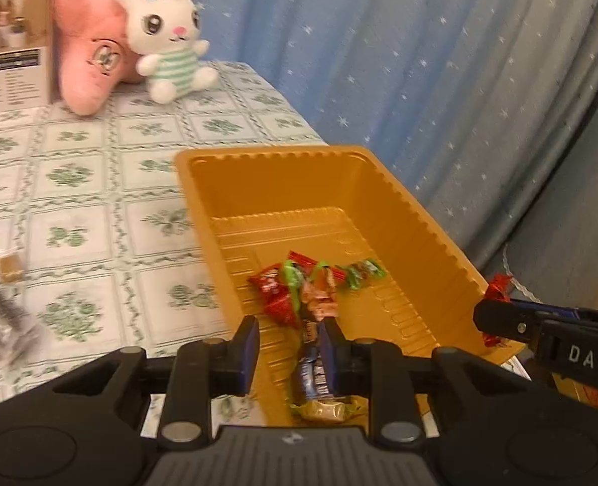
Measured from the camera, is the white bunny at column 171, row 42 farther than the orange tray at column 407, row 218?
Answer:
yes
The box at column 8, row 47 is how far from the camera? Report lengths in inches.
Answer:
approx. 13.3 in
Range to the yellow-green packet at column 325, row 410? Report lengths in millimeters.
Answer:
approx. 224 mm
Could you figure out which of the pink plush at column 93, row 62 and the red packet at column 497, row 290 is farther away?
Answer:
the pink plush
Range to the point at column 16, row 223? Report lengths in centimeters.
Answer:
approx. 28.0 cm
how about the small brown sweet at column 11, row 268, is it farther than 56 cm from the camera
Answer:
no
